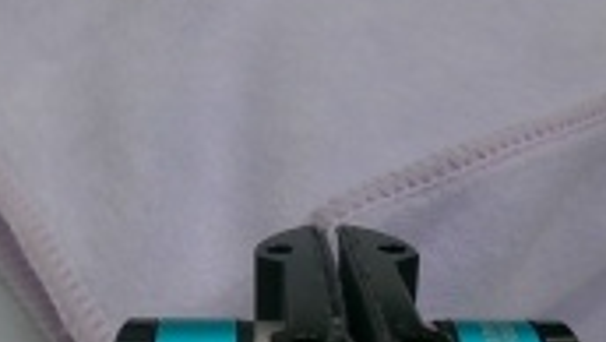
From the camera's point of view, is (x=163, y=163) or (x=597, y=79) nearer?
(x=163, y=163)

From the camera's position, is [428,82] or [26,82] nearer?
[26,82]

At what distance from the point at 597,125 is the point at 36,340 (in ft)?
0.399

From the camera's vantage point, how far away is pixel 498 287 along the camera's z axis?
15.2 centimetres

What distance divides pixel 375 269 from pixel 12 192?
76 mm

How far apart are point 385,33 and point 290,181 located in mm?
68

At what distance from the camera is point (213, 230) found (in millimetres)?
154

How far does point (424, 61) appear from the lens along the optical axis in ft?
0.706

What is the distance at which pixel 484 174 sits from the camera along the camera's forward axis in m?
0.143

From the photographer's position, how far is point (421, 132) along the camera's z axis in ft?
0.634

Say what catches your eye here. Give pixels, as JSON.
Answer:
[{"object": "stitched hem", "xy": [565, 125]}]

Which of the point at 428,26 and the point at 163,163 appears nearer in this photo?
the point at 163,163

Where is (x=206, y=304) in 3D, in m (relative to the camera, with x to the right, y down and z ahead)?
(-0.018, 0.024, 0.135)

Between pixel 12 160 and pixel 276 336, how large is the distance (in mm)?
93

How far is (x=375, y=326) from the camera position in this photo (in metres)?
0.081

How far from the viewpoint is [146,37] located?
19.2cm

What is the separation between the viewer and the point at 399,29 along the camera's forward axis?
0.729 feet

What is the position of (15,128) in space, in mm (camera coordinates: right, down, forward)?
(-61, -9, 162)
